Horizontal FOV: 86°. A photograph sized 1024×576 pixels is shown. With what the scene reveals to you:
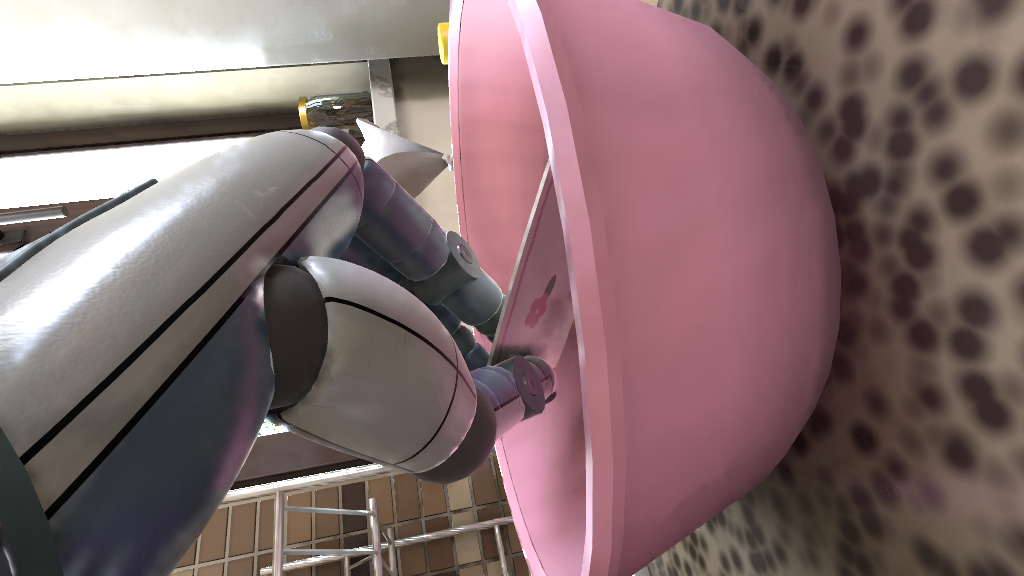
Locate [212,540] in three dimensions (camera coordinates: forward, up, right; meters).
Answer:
(0.566, -0.261, -0.310)

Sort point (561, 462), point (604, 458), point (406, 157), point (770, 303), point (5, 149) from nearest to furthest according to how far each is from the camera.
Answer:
point (604, 458)
point (770, 303)
point (561, 462)
point (406, 157)
point (5, 149)

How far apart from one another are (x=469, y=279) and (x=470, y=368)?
0.115 ft

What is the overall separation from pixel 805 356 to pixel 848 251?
0.108 ft

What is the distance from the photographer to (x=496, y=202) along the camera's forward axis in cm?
31.1

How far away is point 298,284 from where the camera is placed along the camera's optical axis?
81 mm

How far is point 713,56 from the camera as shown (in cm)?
14.5

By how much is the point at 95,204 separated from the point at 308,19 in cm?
50.9

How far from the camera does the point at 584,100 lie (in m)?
0.113

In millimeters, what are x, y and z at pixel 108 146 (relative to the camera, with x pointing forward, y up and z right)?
(1056, 273, -780)

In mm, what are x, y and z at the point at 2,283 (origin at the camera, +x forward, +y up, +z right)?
(61, 1, -57)

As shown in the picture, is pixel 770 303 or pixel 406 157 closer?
pixel 770 303

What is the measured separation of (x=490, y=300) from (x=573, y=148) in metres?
0.067

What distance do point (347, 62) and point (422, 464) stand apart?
1135mm

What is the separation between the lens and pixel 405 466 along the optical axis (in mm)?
103

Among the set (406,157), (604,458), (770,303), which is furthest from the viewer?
(406,157)

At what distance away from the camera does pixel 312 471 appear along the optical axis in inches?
27.36

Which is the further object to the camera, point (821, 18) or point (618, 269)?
point (821, 18)

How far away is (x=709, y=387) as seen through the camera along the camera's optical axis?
0.402 ft

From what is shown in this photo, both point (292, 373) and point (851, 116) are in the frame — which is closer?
point (292, 373)

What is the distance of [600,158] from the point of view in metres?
0.110

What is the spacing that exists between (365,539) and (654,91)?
577 millimetres

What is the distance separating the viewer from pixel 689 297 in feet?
0.382
